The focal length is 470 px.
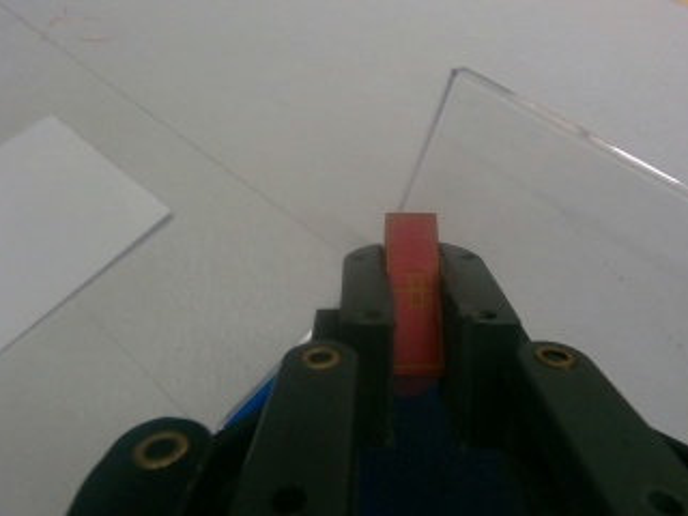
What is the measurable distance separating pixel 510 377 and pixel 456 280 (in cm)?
2.2

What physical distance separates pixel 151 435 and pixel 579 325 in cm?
17.8

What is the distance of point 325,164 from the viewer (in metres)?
0.24

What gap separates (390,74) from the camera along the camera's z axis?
10.81 inches

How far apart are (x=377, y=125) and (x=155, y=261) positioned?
13.2cm

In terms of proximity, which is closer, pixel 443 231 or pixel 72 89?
pixel 443 231

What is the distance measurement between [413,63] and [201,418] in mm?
225

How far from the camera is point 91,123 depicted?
260 millimetres

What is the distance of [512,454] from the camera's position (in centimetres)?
7.2

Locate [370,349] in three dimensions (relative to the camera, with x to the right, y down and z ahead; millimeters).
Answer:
(5, 15, 77)

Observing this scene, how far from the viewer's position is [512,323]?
0.243 ft

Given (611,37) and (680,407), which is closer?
(680,407)

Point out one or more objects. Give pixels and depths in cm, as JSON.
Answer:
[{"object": "red block", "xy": [413, 295], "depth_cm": 9.3}]

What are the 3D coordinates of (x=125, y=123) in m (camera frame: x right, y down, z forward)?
(-0.118, -0.073, 0.259)

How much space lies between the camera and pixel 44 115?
0.26 metres

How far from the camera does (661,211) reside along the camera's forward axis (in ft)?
0.71

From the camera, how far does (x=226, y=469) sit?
6.3 cm

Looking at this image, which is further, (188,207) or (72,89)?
(72,89)
